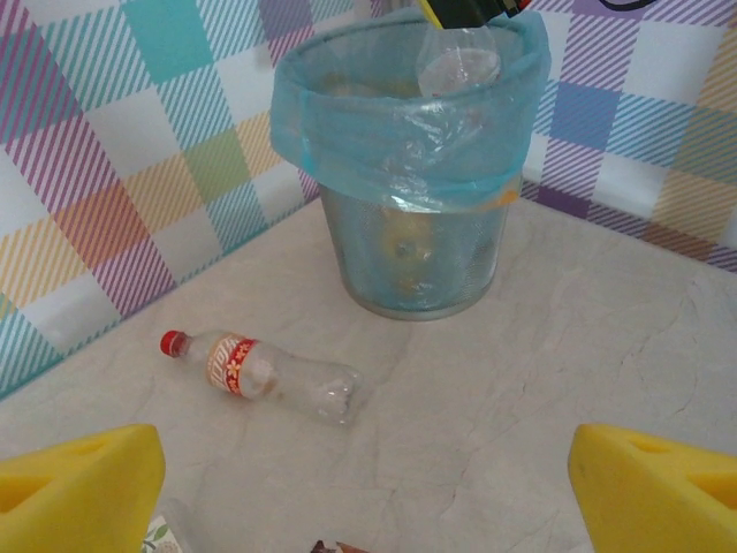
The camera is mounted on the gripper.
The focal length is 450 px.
The spot at [250, 257] is at a depth of 0.69 m.
The spot at [555, 227] is at a depth of 0.67 m.
The spot at [466, 254] is at a depth of 0.50 m.
